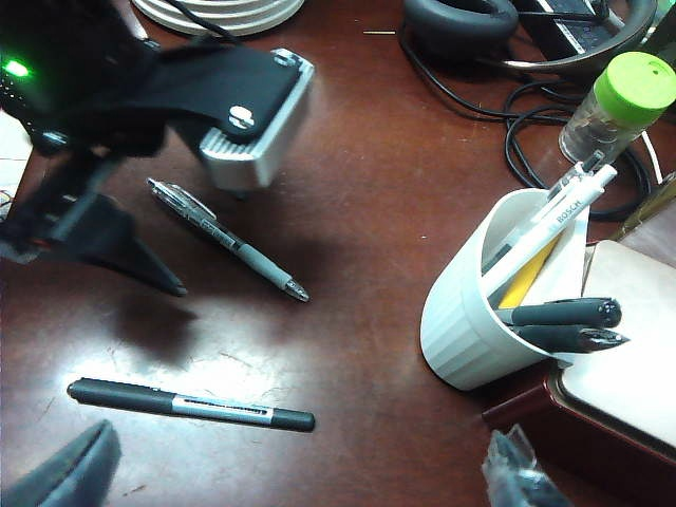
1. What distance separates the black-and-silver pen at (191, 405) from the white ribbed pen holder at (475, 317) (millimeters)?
166 millimeters
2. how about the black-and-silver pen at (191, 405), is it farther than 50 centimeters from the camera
no
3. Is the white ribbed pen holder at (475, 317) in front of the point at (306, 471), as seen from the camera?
yes
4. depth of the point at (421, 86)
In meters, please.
0.427 meters
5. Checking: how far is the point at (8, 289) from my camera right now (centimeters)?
29.9 centimeters
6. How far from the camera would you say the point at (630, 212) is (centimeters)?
38.0 centimeters
